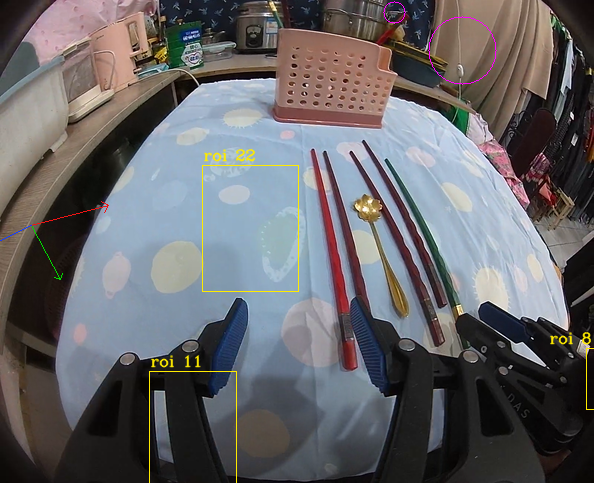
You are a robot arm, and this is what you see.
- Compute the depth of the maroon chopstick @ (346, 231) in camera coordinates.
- 7.7 inches.
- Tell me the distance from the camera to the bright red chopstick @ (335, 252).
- 7.1 inches.
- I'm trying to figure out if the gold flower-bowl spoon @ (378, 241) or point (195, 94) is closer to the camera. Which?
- The gold flower-bowl spoon @ (378, 241).
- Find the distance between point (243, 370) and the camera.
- 4.9 inches.
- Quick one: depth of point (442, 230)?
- 8.2 inches.
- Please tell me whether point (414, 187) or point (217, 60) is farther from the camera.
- Point (217, 60).
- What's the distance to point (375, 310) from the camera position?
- 6.1 inches.
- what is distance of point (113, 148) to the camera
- 15.7 inches.
